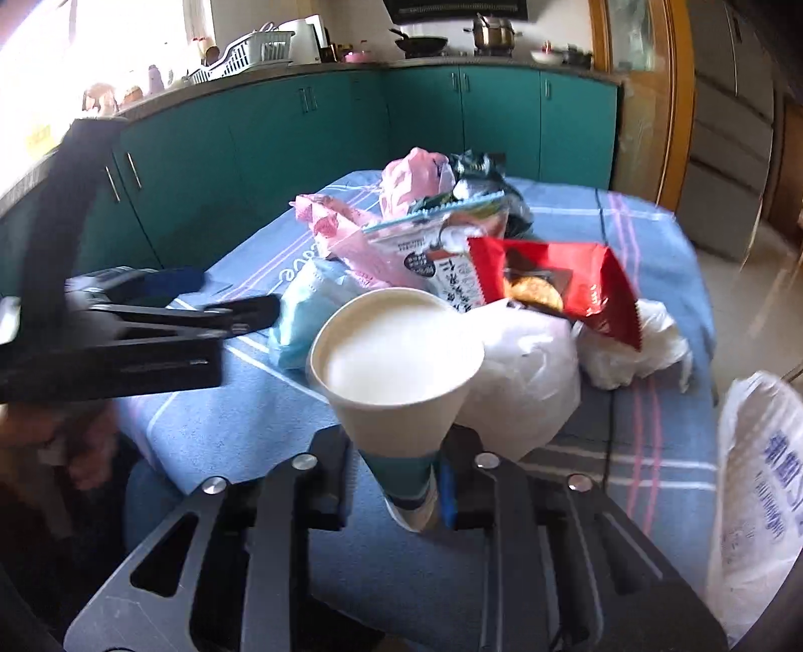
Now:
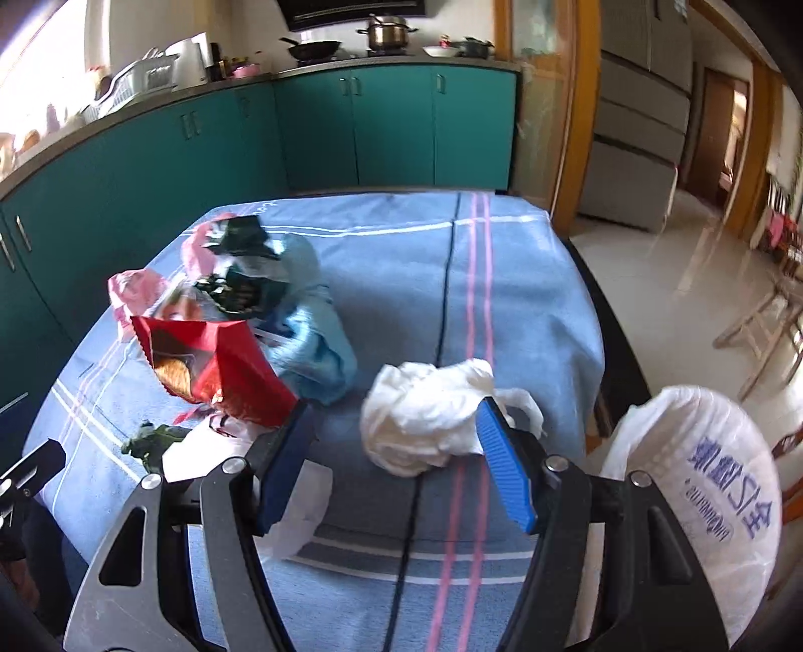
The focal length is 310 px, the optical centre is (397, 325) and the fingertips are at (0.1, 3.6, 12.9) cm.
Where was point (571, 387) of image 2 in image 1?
[703, 346]
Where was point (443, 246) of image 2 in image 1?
[596, 229]
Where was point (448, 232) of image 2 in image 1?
[598, 218]
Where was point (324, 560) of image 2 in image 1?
[545, 464]
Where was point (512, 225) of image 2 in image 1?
[647, 221]
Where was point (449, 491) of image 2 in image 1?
[634, 406]
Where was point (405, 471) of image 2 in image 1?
[609, 382]
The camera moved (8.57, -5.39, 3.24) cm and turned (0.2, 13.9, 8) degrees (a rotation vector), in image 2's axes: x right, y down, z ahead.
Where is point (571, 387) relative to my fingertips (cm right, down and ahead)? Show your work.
Same point in image 1: (703, 346)
Lens distortion: too large to triangulate
Depth ≈ 17.2 cm
Right of the camera ≈ 11.1 cm
Down from the camera ≈ 4.0 cm
From the fingertips = (right, down, depth) - fingertips = (11.1, 4.0, 17.2) - (0.1, 3.6, 12.9) = (11.0, 0.4, 4.3) cm
Between the fingers? no
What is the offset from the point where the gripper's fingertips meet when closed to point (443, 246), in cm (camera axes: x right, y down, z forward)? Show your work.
Same point in image 1: (596, 229)
Lens distortion: too large to triangulate
Depth ≈ 28.6 cm
Right of the camera ≈ 4.4 cm
Down from the camera ≈ -7.5 cm
From the fingertips = (right, down, depth) - fingertips = (4.4, -7.5, 28.6) - (0.1, 3.6, 12.9) = (4.3, -11.1, 15.7) cm
Between the fingers? no
